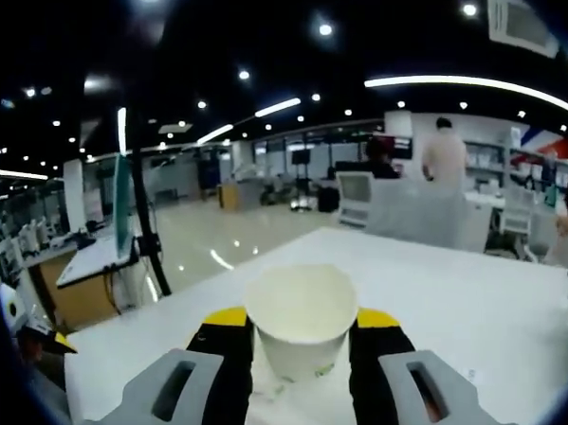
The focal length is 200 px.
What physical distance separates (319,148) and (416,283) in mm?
5208

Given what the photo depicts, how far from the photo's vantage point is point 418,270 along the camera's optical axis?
0.514 m

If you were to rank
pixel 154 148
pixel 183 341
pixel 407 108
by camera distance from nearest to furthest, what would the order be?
1. pixel 183 341
2. pixel 407 108
3. pixel 154 148

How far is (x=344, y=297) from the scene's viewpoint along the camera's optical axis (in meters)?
0.093

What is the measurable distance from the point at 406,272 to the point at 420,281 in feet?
0.224

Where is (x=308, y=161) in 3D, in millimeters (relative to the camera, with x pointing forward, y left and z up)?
(4424, -547, 1160)

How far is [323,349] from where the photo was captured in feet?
0.261

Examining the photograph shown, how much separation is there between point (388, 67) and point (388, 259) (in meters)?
3.475

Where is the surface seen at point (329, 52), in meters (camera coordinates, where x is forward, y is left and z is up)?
(2.268, -0.626, 2.439)

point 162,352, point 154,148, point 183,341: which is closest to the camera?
point 162,352

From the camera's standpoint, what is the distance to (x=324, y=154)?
520.2cm

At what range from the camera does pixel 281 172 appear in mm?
5633

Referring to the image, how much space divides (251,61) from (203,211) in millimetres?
3950

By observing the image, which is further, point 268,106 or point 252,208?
point 252,208

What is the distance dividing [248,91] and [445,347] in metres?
4.470

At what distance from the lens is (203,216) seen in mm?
4794

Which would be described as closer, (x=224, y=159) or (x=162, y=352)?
(x=162, y=352)

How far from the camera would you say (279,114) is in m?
5.286

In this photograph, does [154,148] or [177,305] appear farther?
[154,148]

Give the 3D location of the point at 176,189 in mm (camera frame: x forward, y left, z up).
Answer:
(5368, 3197, 695)

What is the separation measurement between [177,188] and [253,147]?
2.577 m

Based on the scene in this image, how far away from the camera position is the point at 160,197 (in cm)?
513.1

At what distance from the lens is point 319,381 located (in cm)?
23.0
